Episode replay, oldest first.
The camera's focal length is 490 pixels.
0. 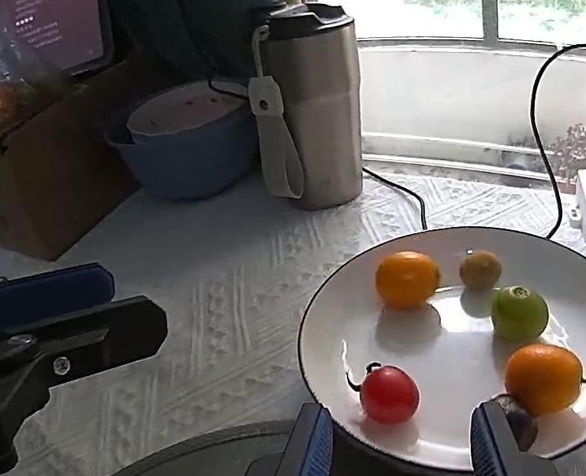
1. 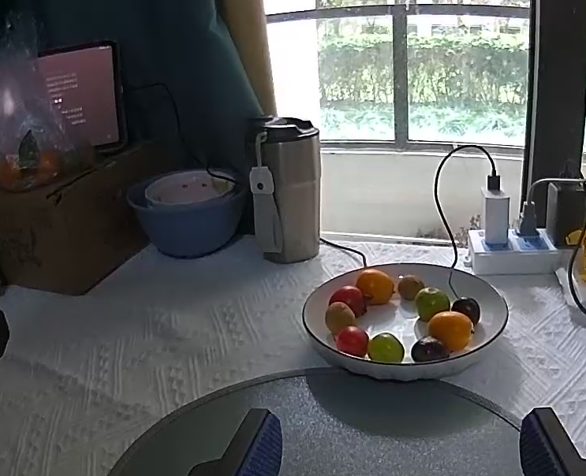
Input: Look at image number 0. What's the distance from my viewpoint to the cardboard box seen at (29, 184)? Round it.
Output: Roughly 40 centimeters from the viewpoint.
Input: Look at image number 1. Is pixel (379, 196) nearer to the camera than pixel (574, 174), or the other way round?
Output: It looks like pixel (574, 174) is nearer.
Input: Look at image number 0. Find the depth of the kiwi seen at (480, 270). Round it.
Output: The kiwi seen at (480, 270) sits about 27 centimeters away.
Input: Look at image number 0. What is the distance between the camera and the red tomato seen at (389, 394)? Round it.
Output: About 21 centimeters.
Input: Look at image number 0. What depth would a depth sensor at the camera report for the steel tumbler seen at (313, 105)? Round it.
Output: Approximately 36 centimeters.
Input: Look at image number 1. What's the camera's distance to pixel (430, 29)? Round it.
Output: Its depth is about 185 centimeters.
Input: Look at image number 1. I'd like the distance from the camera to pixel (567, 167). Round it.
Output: It's about 55 centimeters away.
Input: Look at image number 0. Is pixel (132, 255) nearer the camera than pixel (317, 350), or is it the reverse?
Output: Pixel (317, 350) is closer.
